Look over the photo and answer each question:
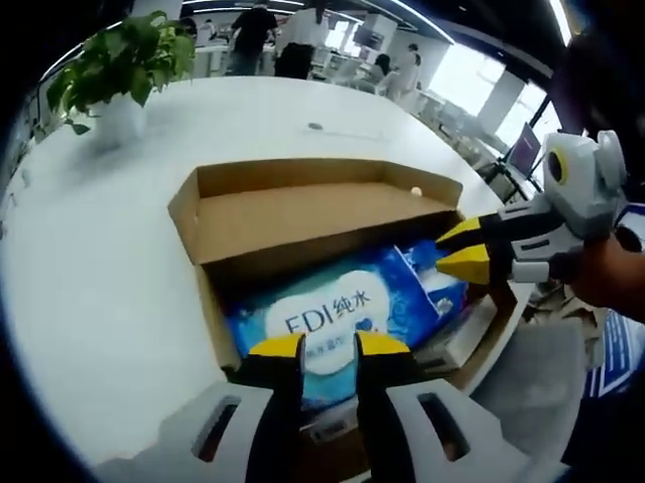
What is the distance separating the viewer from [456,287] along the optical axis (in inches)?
8.03

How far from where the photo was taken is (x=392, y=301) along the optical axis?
0.613 ft

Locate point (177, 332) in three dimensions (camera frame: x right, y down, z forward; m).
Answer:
(-0.145, 0.088, 0.149)

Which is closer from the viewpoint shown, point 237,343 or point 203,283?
point 203,283

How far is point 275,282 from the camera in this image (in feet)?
0.562

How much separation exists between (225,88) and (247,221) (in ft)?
2.289

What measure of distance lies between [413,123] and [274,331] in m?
1.013

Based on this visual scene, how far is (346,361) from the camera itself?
0.153 metres

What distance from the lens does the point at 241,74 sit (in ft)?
5.973

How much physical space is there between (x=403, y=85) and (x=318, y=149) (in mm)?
3400

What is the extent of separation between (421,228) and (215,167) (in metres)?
0.254

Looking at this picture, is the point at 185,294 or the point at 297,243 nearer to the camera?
the point at 297,243

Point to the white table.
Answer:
(101, 262)

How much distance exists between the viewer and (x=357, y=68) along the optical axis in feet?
6.572

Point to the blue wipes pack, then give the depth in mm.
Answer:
(333, 317), 167 mm

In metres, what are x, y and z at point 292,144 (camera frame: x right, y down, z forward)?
(-0.075, -0.189, 0.386)

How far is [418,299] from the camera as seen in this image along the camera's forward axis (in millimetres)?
191

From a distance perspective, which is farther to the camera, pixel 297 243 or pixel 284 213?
pixel 284 213

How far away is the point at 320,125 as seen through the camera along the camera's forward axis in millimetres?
482
